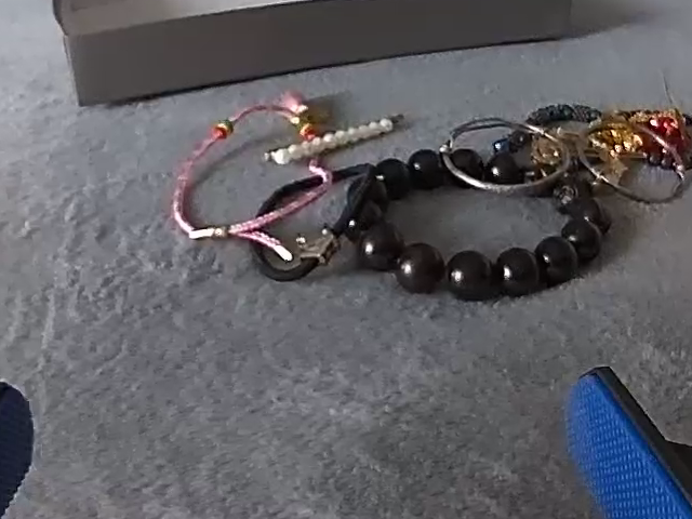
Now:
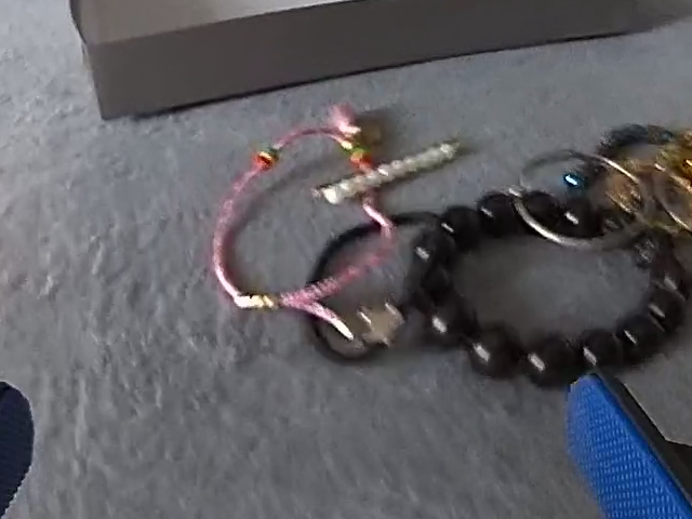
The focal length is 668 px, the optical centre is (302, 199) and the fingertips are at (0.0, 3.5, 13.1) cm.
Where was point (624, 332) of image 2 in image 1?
[541, 255]
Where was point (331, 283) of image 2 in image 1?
[274, 214]
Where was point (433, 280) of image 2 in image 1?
[365, 213]
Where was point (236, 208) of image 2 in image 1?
[194, 168]
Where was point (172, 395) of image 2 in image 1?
[131, 305]
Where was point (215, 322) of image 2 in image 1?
[172, 252]
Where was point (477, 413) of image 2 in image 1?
[404, 318]
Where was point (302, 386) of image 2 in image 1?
[246, 298]
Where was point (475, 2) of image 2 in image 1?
[420, 3]
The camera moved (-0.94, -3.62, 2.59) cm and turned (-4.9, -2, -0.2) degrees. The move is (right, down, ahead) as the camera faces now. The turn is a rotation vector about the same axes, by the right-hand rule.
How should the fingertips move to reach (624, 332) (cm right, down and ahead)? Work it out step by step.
Same point in image 1: (541, 255)
Lens distortion: too large to triangulate
Depth ≈ 16.6 cm
Right of the camera ≈ 8.9 cm
Down from the camera ≈ 3.7 cm
Offset = (right, down, depth) − fingertips = (8.9, 3.7, 16.6) − (0.0, 3.5, 13.1) = (8.9, 0.2, 3.5) cm
Between the fingers? no
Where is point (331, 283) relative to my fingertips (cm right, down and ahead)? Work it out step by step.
Same point in image 1: (274, 214)
Lens distortion: small
Corrected for the turn = (274, 214) rotated by (4.9, 2, 0.2) degrees = (297, 157)
Disparity in y = 157 − 283 = -126 px
Pixels from centre = 157 − 199 = -42 px
Depth = (focal length × move down − pixels from centre × move ahead) / disparity = (668 × (-3.62) − (-42) × 2.59) / (-126) = (-2418.16 − (-108.78)) / (-126) = -2309.38 / (-126) = 18.3 cm
Right of the camera = (x − centre x) × depth / focal length = (331 − 302) × 18.3 / 668 = 0.8 cm
Down from the camera = (y − centre y) × depth / focal length = (283 − 199) × 18.3 / 668 = 2.3 cm
Offset = (right, down, depth) − fingertips = (0.8, 2.3, 18.3) − (0.0, 3.5, 13.1) = (0.8, -1.2, 5.2) cm
Between the fingers? no
